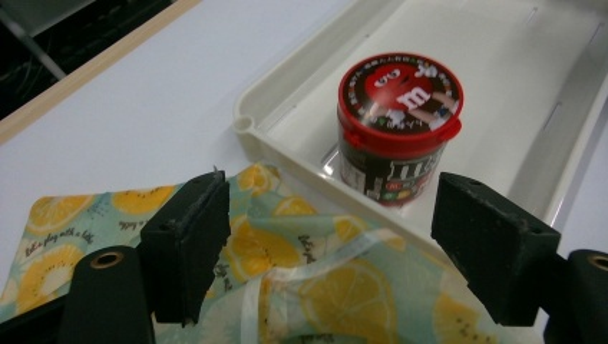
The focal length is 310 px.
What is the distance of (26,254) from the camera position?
0.698ft

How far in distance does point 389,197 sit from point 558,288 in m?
0.13

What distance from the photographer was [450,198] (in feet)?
0.29

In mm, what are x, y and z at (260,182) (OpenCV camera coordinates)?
(-27, 6, 190)

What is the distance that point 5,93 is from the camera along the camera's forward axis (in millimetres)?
1370

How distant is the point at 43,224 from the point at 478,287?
0.27m

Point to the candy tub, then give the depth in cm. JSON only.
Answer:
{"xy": [397, 129], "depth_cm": 15.0}

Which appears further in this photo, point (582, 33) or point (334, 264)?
point (582, 33)

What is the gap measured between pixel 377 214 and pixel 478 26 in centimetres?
24.8

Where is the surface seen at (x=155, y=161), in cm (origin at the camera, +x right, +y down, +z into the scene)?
(-12.4, -0.9, 25.9)

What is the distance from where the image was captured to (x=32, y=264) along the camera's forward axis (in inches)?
8.23

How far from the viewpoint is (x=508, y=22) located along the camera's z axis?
301mm

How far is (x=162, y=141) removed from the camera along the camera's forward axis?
0.27m

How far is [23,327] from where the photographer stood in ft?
0.19

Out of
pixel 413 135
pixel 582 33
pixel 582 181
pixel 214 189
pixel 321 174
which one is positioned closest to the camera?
pixel 214 189

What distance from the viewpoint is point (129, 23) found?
65.07 inches

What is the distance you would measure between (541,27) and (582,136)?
0.17 m

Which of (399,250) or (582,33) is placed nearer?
(399,250)
